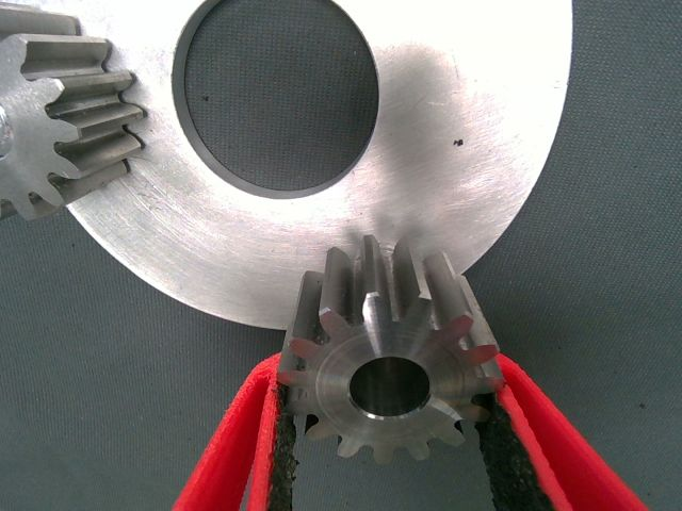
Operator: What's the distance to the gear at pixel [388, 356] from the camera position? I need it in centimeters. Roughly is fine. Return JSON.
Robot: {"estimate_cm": 7}
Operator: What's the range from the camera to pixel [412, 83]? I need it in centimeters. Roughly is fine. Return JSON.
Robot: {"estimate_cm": 9}
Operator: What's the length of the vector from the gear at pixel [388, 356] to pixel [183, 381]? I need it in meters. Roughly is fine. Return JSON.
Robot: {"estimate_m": 0.10}
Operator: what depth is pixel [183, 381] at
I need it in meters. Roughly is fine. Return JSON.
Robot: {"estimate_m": 0.15}
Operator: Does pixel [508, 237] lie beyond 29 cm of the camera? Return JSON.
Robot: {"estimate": false}
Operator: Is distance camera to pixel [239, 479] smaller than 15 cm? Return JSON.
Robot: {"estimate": true}
